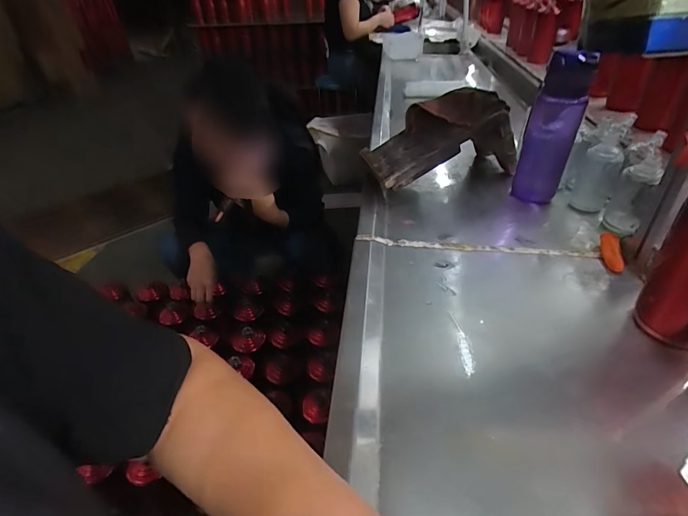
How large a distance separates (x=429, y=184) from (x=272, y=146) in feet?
1.715

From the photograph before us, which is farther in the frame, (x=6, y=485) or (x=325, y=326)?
(x=325, y=326)

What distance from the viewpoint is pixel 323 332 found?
0.974 m

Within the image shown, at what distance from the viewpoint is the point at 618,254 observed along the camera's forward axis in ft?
1.787

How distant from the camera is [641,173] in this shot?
58.4 centimetres

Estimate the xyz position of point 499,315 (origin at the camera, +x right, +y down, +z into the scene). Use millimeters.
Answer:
(281, 103, 726)

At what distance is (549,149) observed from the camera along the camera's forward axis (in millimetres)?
662

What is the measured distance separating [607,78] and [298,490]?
4.059 feet

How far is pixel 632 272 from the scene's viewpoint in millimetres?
541

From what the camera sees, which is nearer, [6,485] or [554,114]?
[6,485]

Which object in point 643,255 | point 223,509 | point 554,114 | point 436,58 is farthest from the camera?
point 436,58

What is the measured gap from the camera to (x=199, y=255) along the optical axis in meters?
1.026

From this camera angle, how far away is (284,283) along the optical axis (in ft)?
3.794

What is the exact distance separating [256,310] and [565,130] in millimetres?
820

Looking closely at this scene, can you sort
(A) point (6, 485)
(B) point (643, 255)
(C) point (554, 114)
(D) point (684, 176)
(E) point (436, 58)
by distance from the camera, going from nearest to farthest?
1. (A) point (6, 485)
2. (D) point (684, 176)
3. (B) point (643, 255)
4. (C) point (554, 114)
5. (E) point (436, 58)

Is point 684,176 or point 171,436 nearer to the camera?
point 171,436

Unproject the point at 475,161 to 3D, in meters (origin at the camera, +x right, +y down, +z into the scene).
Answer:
(0.274, -0.202, 0.840)

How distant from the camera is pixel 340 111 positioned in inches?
99.74

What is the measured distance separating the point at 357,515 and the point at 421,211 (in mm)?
573

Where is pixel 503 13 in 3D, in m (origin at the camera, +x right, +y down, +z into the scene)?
(0.870, -1.339, 2.203)

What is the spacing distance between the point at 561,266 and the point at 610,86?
2.350 ft

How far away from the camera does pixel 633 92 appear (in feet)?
3.510

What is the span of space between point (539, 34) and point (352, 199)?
3.472 feet
